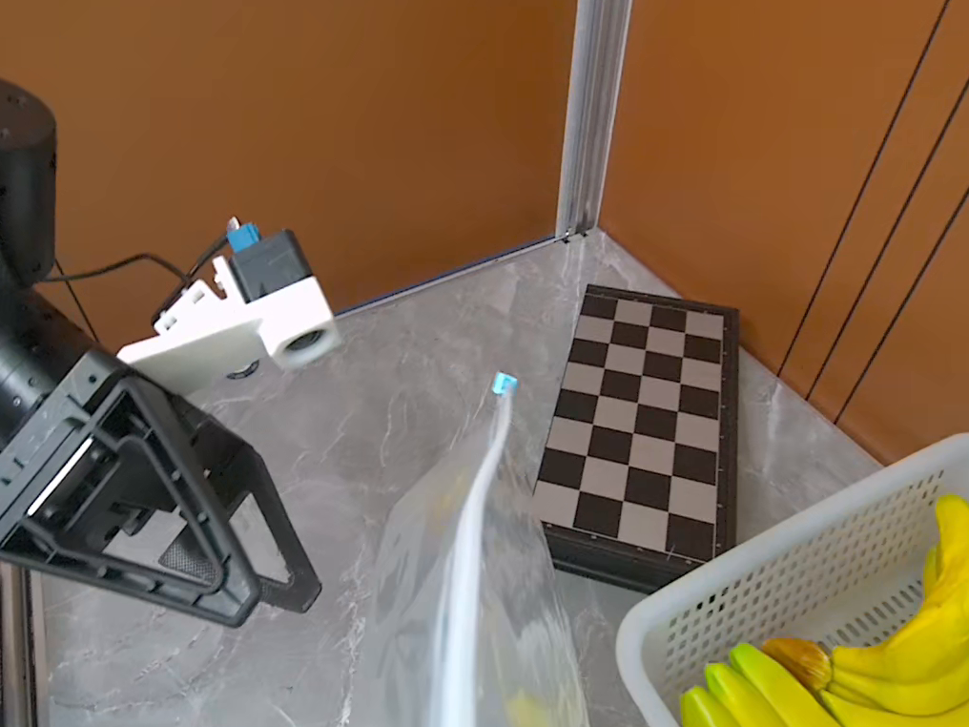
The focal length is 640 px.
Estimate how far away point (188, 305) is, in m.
0.279
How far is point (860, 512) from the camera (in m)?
0.442
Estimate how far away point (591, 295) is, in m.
0.705
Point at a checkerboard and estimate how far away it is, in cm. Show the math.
Pixel: (637, 471)
Opposite edges: (551, 428), (734, 455)
Apparent span = √((734 − 551)² + (455 − 428)²) = 185 px
Physical span ≈ 15.8 cm
Depth = focal length × physical span / apparent span = 640 × 15.8 / 185 = 54.7 cm
